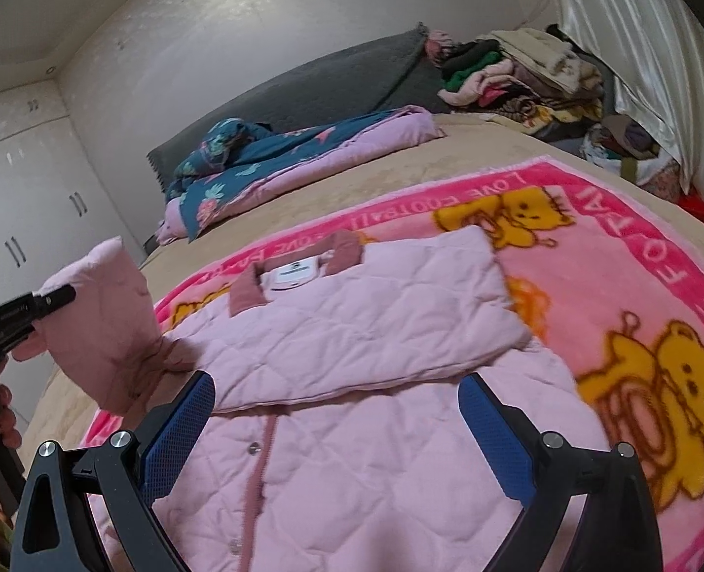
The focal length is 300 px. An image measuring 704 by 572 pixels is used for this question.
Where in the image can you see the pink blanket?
(635, 274)

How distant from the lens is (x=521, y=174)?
539 mm

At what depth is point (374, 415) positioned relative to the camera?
0.235 m

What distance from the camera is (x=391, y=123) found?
111.6 cm

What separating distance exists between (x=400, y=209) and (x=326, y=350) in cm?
40.7

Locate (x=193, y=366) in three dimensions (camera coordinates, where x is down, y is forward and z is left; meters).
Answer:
(0.104, 0.344, 0.205)

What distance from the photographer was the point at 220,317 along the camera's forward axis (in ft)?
1.526

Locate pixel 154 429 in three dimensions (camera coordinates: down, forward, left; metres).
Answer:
(0.043, 0.069, 0.059)

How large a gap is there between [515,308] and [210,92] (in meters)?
2.395

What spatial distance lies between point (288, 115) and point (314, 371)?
6.261 ft

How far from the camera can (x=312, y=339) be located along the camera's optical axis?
289 millimetres

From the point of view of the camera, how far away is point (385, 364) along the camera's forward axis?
0.251m

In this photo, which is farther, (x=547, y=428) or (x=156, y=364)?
(x=156, y=364)

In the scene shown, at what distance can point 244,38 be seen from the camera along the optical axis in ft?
4.999

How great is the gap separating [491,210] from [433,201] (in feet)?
0.453

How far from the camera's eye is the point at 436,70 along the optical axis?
1.526 meters

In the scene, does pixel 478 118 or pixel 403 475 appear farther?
pixel 478 118

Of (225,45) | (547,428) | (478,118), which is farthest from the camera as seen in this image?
(225,45)
